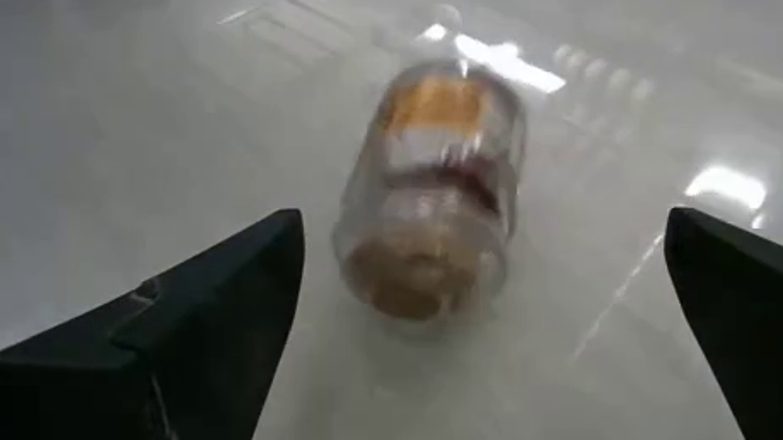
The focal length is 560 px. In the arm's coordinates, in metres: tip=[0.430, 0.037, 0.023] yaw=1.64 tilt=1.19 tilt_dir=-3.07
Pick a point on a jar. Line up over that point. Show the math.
Jar: pixel (434, 188)
Going straight down, the gripper lands at: (488, 335)
Error right in the picture ≈ -0.013 m
Error up in the picture ≈ 0.010 m
Picture right, in the arm's axes = (cos(yaw), sin(yaw)) = (cos(1.64), sin(1.64)) = (-0.069, 0.998)
Picture up, in the arm's axes = (-sin(yaw), cos(yaw)) = (-0.998, -0.069)
Move = error right * picture right + error up * picture up = -0.013 * (-0.069, 0.998) + 0.010 * (-0.998, -0.069) = (-0.009, -0.014) m
Goal = tip + move = (0.430, 0.037) + (-0.009, -0.014) = (0.421, 0.023) m
Distance to move = sqrt((-0.009)^2 + (-0.014)^2) = 0.017 m
Lined up before moving (within 0.02 m)? 0.017 < 0.02, so yes
